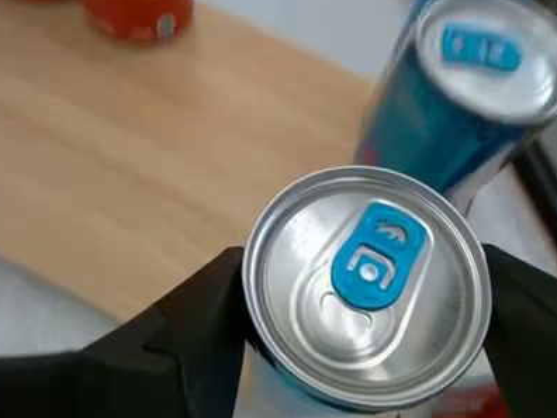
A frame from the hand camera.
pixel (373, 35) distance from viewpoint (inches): 14.8
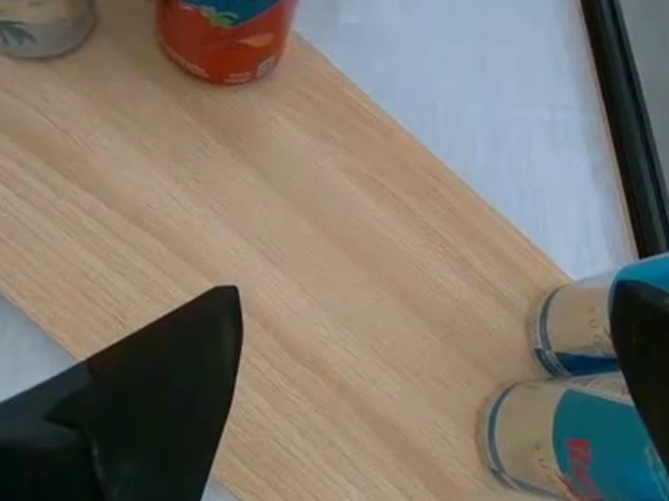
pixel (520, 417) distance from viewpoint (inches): 10.3
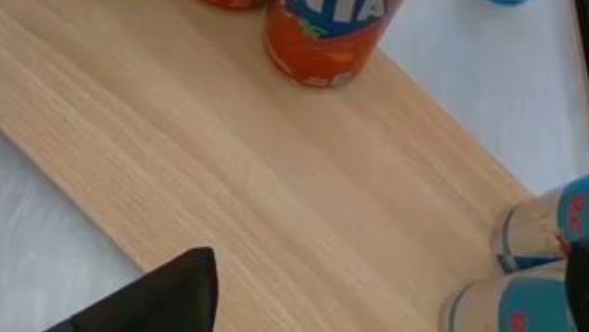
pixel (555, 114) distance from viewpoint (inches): 16.4
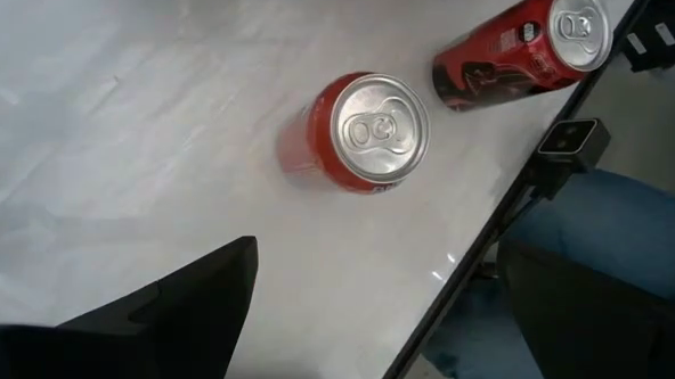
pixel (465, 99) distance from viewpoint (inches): 11.7
